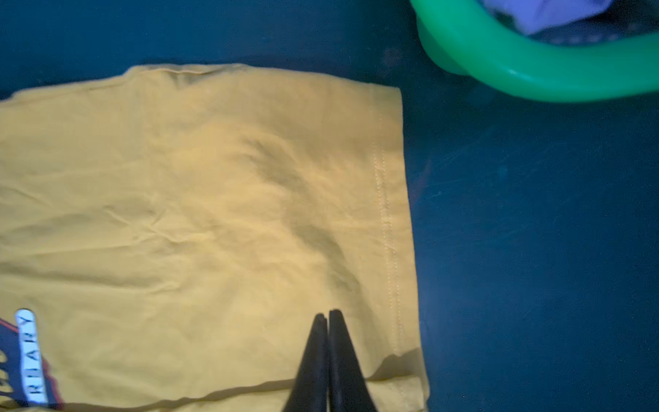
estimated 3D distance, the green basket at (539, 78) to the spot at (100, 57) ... 275 mm
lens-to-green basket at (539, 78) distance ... 91 mm
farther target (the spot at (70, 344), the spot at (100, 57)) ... the spot at (70, 344)
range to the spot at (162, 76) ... 176 mm
